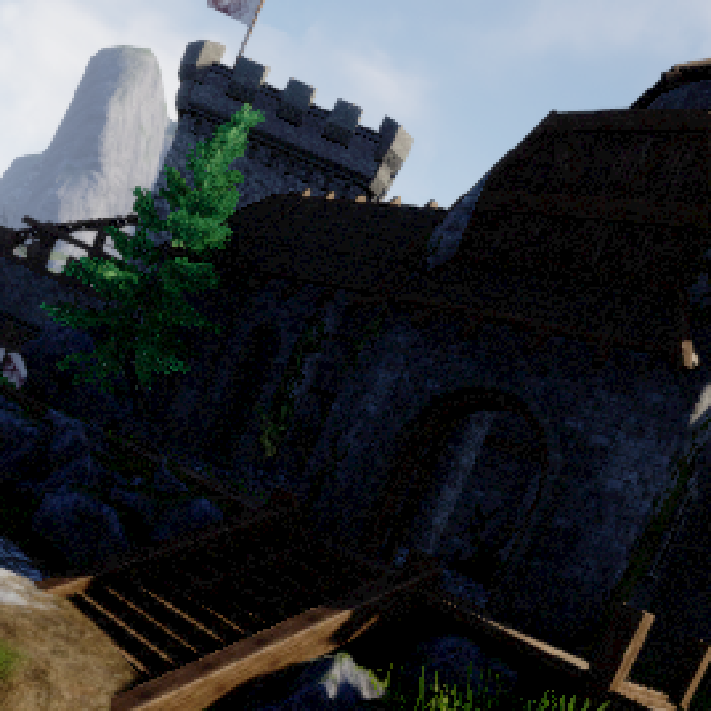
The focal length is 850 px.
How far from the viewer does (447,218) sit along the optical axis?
18.3 m

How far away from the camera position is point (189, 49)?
44.3 metres

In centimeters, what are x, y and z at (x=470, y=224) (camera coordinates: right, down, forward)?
(211, -238, 1790)

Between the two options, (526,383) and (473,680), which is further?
(526,383)

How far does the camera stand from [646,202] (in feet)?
52.3

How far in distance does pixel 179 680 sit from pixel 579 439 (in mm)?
8295

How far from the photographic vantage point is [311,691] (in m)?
9.56

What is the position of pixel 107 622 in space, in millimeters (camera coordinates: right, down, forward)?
(-3370, 3623, 10795)

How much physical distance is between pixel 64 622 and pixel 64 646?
0.74 meters

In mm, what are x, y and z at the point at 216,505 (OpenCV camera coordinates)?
(-2432, 2626, 14384)

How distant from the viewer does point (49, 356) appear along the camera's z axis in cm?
2359

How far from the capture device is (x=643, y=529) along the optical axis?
45.1 ft

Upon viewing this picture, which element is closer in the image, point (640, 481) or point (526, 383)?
point (640, 481)

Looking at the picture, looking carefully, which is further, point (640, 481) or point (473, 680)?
point (640, 481)

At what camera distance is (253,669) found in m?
10.0

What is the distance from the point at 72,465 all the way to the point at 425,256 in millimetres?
8206

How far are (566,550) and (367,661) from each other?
13.7 ft

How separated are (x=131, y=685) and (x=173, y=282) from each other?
622 inches

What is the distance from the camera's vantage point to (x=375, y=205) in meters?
26.1

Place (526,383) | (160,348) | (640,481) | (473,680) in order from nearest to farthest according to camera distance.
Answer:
(473,680), (640,481), (526,383), (160,348)

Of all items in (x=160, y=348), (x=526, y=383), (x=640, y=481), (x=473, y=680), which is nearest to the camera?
(x=473, y=680)

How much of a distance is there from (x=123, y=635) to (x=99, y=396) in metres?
12.9

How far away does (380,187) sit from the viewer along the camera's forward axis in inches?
1765
